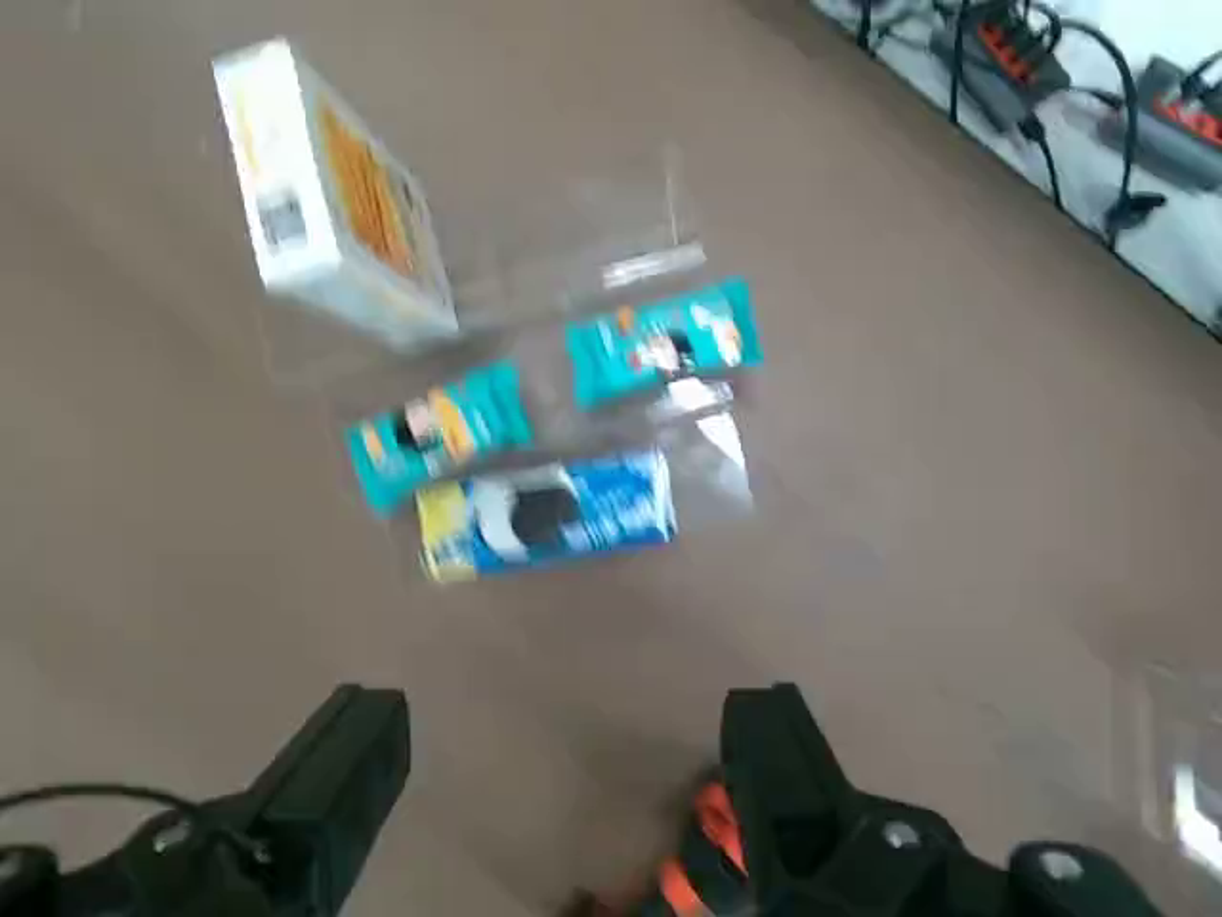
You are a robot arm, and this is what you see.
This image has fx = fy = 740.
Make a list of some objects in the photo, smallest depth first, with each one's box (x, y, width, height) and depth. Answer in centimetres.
- white cardboard box: [214, 38, 244, 312], 31.4 cm
- blue snack package: [567, 279, 195, 130], 46.7 cm
- blue snack package: [346, 363, 187, 155], 48.7 cm
- blue snack package: [416, 449, 260, 134], 52.4 cm
- black power plug: [1104, 193, 63, 50], 54.9 cm
- black power plug: [930, 0, 141, 132], 55.1 cm
- gray power strip: [930, 15, 141, 117], 55.5 cm
- black power plug: [1018, 113, 46, 97], 55.7 cm
- clear plastic container: [263, 151, 489, 420], 60.1 cm

